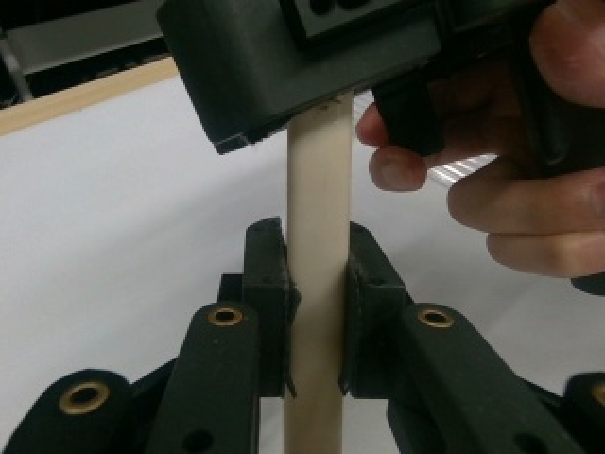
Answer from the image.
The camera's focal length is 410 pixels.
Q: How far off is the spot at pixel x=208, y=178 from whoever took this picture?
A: It's roughly 287 mm from the lens.
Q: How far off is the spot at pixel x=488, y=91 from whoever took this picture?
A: It's roughly 158 mm from the lens.
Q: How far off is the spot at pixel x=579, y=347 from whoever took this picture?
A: It's roughly 207 mm from the lens.
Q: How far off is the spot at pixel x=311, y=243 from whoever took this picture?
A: It's roughly 84 mm from the lens.
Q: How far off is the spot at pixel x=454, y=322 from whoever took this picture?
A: It's roughly 73 mm from the lens.
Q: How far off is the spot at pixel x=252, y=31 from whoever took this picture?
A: It's roughly 74 mm from the lens.
